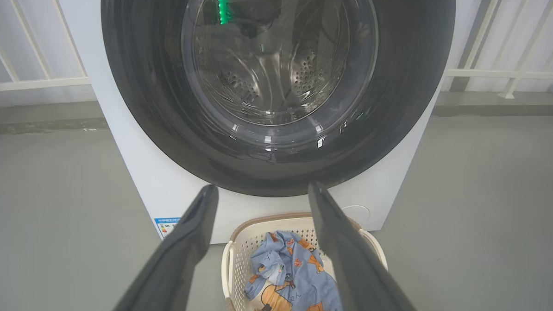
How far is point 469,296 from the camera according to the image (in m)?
0.498

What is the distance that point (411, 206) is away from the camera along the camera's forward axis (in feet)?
2.356

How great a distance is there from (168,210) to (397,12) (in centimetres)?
53.4

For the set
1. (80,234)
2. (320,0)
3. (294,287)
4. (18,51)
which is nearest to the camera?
(320,0)

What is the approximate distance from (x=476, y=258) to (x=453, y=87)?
4.015 feet

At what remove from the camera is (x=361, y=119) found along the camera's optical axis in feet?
1.285

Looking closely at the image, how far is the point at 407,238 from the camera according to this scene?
0.620 m

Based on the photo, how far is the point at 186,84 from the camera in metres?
0.344

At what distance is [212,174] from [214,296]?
0.280 meters

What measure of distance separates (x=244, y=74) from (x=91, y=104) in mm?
1051

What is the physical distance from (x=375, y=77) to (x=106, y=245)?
71.8cm

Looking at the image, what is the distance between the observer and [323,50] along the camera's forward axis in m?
0.378

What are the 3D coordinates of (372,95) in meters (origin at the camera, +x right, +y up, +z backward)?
(0.154, 0.097, -0.373)

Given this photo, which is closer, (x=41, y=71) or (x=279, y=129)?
(x=279, y=129)

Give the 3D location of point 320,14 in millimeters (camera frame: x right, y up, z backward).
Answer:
(66, 212, -339)

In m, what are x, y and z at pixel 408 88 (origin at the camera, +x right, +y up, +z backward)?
(0.196, 0.100, -0.343)

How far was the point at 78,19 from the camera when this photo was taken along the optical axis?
0.901 ft

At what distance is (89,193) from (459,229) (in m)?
1.107

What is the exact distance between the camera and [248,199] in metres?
0.491

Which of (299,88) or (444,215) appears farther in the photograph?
(444,215)

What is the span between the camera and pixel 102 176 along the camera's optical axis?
0.746 meters

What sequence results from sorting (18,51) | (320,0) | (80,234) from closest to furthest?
(320,0)
(80,234)
(18,51)

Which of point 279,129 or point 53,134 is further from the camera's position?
point 53,134
